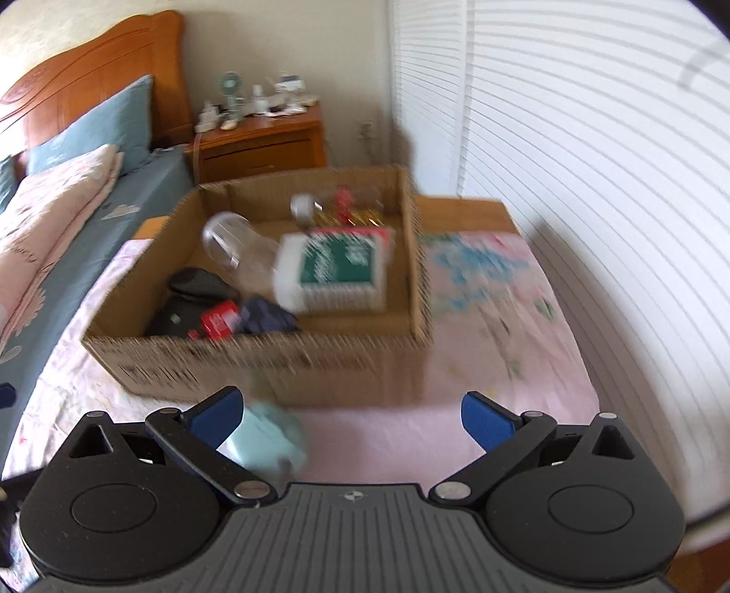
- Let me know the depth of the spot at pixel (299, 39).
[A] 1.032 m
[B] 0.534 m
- A
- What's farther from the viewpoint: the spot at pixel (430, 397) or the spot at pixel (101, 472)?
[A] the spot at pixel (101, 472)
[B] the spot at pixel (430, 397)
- B
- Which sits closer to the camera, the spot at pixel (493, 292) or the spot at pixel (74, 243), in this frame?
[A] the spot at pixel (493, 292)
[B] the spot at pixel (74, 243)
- A
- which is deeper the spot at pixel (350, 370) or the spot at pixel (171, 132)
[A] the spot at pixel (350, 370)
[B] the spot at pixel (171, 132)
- B
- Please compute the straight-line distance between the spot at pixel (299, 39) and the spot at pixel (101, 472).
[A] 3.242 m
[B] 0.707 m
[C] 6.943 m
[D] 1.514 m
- D
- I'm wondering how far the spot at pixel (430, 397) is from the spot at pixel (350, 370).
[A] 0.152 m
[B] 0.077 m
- B
